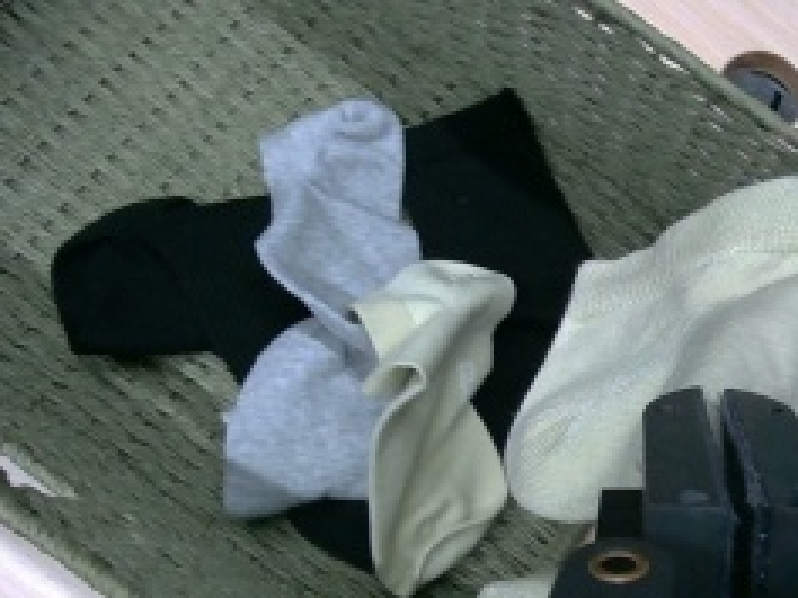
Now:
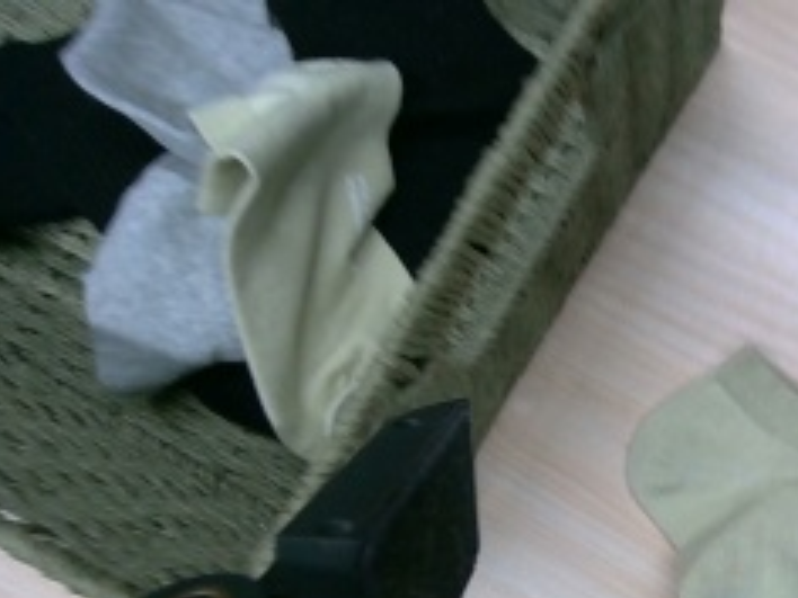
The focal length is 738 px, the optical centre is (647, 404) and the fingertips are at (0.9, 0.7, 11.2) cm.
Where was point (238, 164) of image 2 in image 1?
[413, 371]
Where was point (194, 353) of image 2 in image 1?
[309, 491]
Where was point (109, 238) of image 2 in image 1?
[254, 386]
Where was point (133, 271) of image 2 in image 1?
[273, 420]
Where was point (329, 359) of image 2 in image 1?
[421, 509]
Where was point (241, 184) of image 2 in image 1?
[409, 383]
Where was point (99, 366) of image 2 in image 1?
[225, 492]
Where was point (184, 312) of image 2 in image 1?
[309, 457]
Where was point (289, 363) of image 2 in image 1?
[395, 512]
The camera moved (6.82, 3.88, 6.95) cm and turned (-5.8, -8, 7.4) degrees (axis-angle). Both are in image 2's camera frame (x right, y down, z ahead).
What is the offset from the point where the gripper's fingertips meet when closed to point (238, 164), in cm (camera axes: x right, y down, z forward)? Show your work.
Same point in image 1: (413, 371)
Lens distortion: small
Corrected for the turn = (413, 371) rotated by (5.8, 8, -7.4) degrees = (514, 321)
Parallax in x = 514 - 238 = 276 px
Pixels from centre = 514 - 647 = -133 px
Depth = (focal length * move right - pixels from centre * move ahead) / parallax = (738 * 6.82 - (-133) * 6.95) / 276 = (5033.16 - (-924.35)) / 276 = 5957.51 / 276 = 21.6 cm
Right of the camera = (x - centre x) * depth / focal length = (238 - 647) * 21.6 / 738 = -12.0 cm
Down from the camera = (y - centre y) * depth / focal length = (164 - 404) * 21.6 / 738 = -7.0 cm
Offset = (right, down, depth) - fingertips = (-12.0, -7.0, 21.6) - (0.9, 0.7, 11.2) = (-12.9, -7.7, 10.4) cm
Between the fingers? no
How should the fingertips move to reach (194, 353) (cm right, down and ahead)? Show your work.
Same point in image 1: (309, 491)
Lens distortion: small
Corrected for the turn = (309, 491) rotated by (5.8, 8, -7.4) degrees = (437, 447)
Parallax in x = 437 - 194 = 243 px
Pixels from centre = 437 - 647 = -210 px
Depth = (focal length * move right - pixels from centre * move ahead) / parallax = (738 * 6.82 - (-210) * 6.95) / 243 = (5033.16 - (-1459.5)) / 243 = 6492.66 / 243 = 26.7 cm
Right of the camera ~ -16.6 cm
Down from the camera ~ -1.9 cm
Offset = (right, down, depth) - fingertips = (-16.6, -1.9, 26.7) - (0.9, 0.7, 11.2) = (-17.5, -2.6, 15.5) cm
Between the fingers? no
